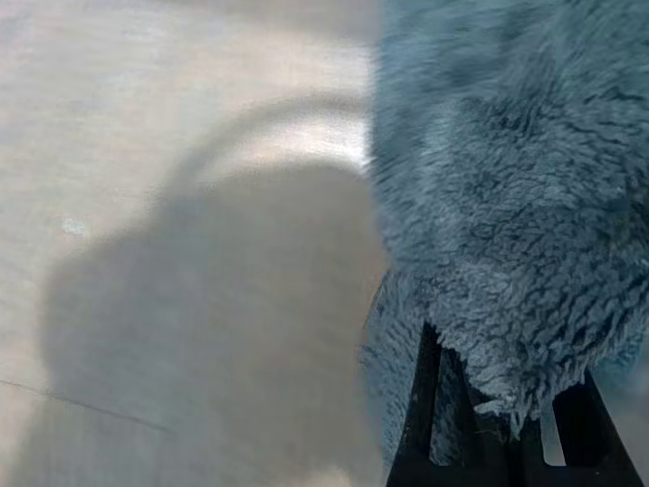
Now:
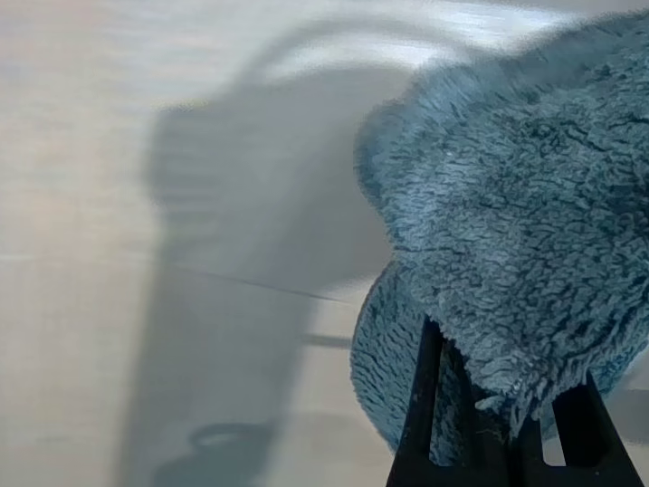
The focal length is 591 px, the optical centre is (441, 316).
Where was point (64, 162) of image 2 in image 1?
out of view
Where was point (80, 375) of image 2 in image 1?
out of view
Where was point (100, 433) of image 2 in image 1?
out of view
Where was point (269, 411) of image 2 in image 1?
out of view
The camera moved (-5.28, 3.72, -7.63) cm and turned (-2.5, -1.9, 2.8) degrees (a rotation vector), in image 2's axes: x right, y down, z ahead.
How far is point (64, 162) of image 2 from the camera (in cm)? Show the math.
Same point in image 1: out of view, so can't triangulate
Depth ≈ 29.7 cm
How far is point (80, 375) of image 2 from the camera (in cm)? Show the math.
Same point in image 1: out of view, so can't triangulate
Depth ≈ 34.1 cm
